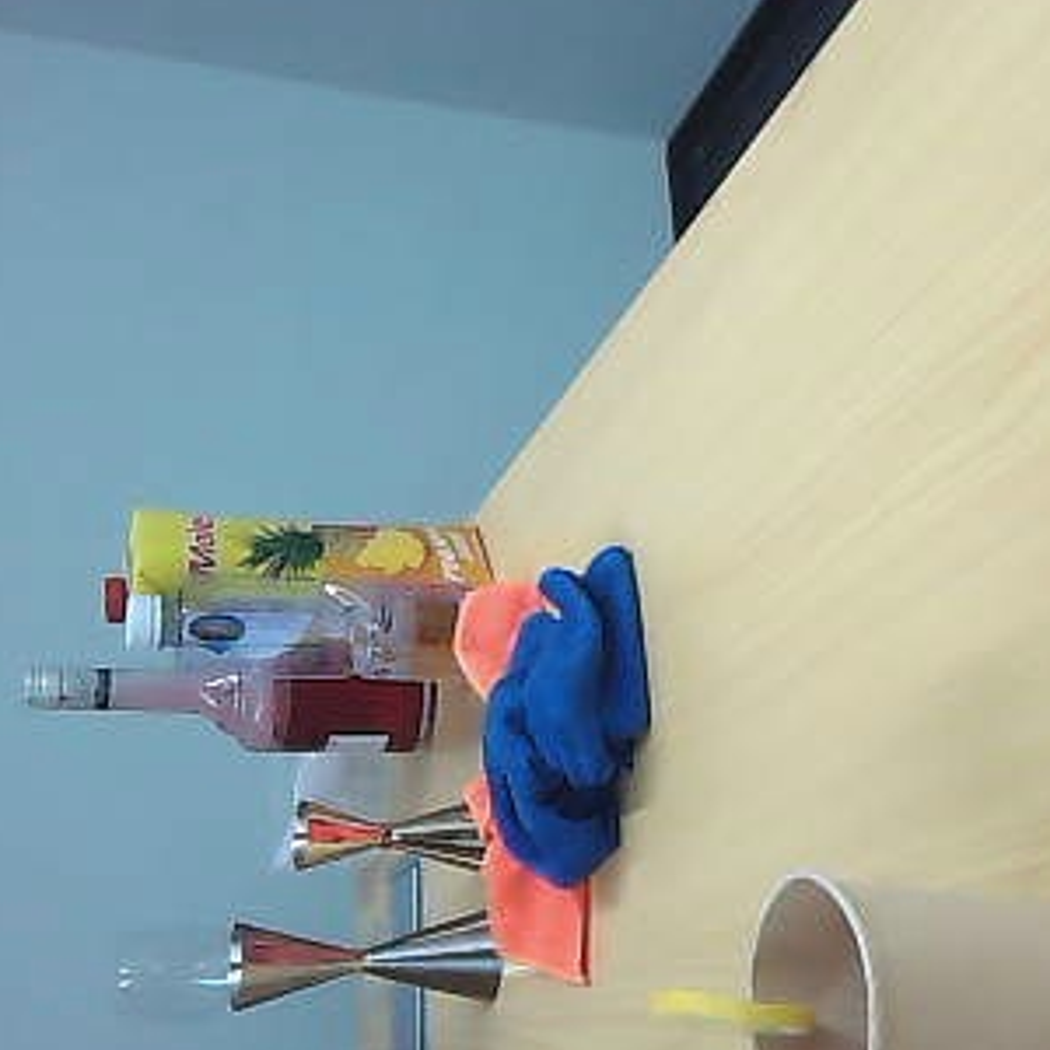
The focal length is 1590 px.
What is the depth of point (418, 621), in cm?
104.7
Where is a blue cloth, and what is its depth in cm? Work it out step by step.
Pixel: (565, 715)
Edges: (529, 861), (612, 546)
Size in the image = sqrt((612 - 529)**2 + (861 - 546)**2) = 326 px
Real size ~ 17.1 cm
Depth = focal length * real size / size in the image = 1590 * 17.1 / 326 = 83.4 cm
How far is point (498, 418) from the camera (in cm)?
248.1
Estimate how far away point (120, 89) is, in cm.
238.8
